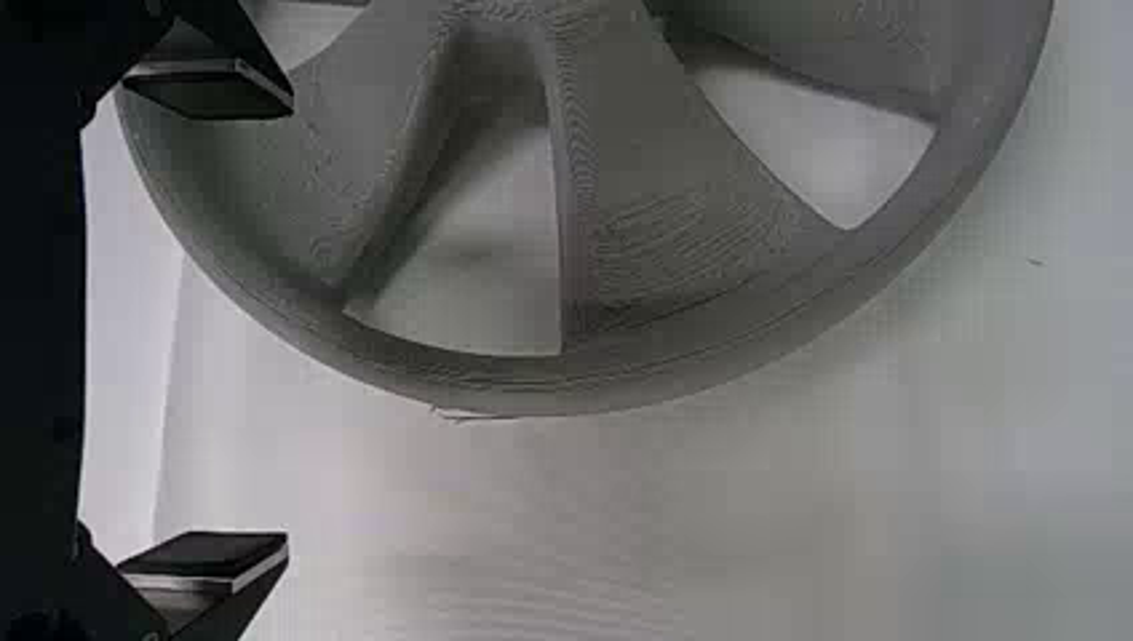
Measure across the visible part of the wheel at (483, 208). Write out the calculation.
Physical size ≈ 22.5 cm
Opposite edges: (161, 208), (955, 208)
Apparent size = 955 - 161 = 794 px
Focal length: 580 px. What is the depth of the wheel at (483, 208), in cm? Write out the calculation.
Depth = focal length · physical size / apparent size = 580 · 22.5 / 794 = 16.4 cm
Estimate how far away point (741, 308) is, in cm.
15.2
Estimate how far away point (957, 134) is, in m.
0.15
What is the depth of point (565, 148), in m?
0.18
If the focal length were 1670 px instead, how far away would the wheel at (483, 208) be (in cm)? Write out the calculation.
Depth = focal length · physical size / apparent size = 1670 · 22.5 / 794 = 47.3 cm
